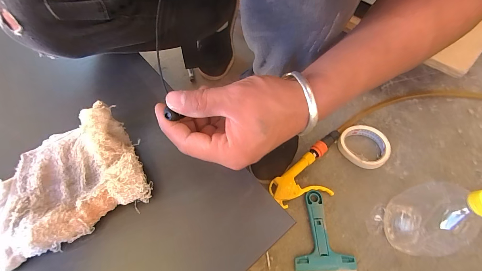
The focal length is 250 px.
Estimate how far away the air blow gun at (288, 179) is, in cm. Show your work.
Endpoints: (270, 194), (340, 134)
Physical size ≈ 18.4 cm
Size in the image = √((340 − 270)² + (194 − 134)²) = 92 px
Distance from the camera = focal length × physical size ÷ size in the image = 250 × 18.4 ÷ 92 = 50.0 cm
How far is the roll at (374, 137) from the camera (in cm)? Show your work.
Endpoints: (337, 146), (391, 146)
Physical size ≈ 11.3 cm
Size in the image = 391 − 337 = 54 px
Distance from the camera = focal length × physical size ÷ size in the image = 250 × 11.3 ÷ 54 = 52.3 cm
